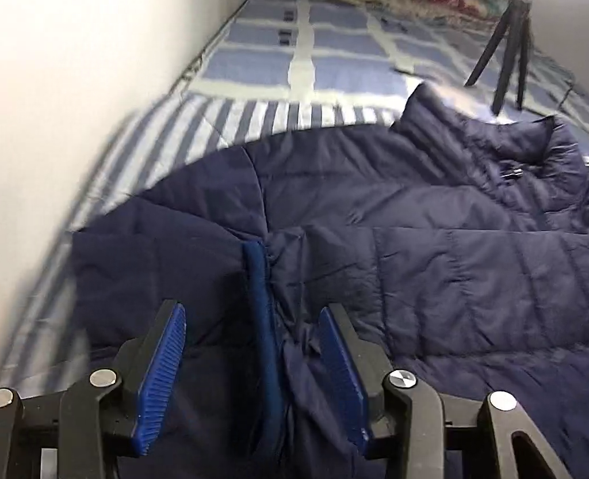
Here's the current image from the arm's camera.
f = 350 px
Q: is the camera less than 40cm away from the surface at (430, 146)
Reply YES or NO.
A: YES
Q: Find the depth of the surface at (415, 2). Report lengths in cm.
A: 76.5
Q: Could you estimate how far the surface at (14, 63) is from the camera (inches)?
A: 5.5
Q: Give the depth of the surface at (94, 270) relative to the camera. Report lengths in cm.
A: 17.1
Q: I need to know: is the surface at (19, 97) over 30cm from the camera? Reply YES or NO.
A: NO
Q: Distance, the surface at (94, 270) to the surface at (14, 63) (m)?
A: 0.134
